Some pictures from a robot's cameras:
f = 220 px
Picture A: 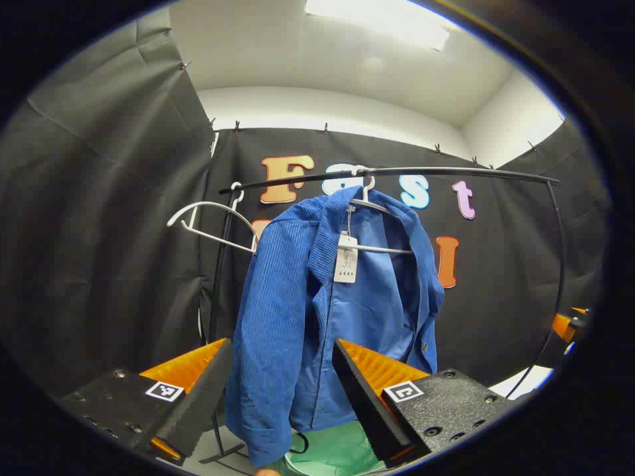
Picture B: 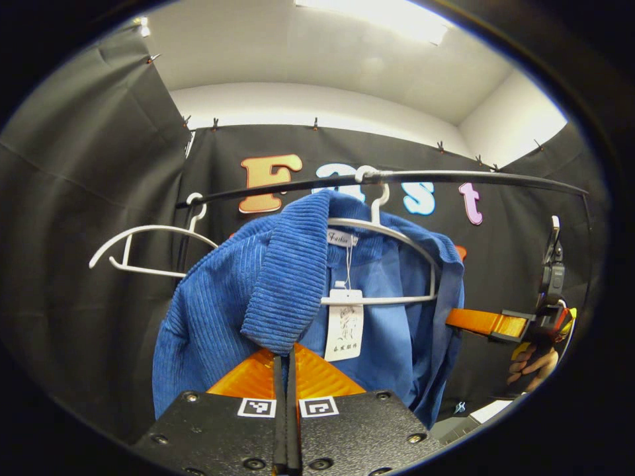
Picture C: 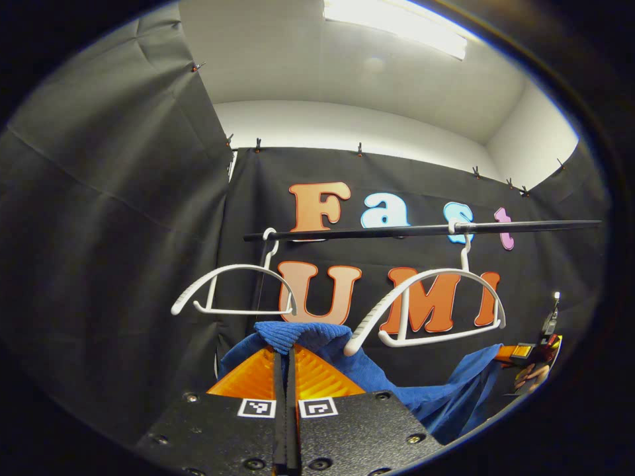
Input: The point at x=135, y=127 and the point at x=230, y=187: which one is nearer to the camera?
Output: The nearer one is the point at x=135, y=127.
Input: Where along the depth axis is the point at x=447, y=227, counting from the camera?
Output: About 11.2 in.
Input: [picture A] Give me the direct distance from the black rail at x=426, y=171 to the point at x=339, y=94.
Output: I get 95.5 in.
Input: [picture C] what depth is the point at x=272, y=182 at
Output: 39.2 in, roughly.
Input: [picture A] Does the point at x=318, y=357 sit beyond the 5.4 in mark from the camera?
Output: Yes
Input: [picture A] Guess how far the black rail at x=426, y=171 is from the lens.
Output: About 14.2 in from the camera.
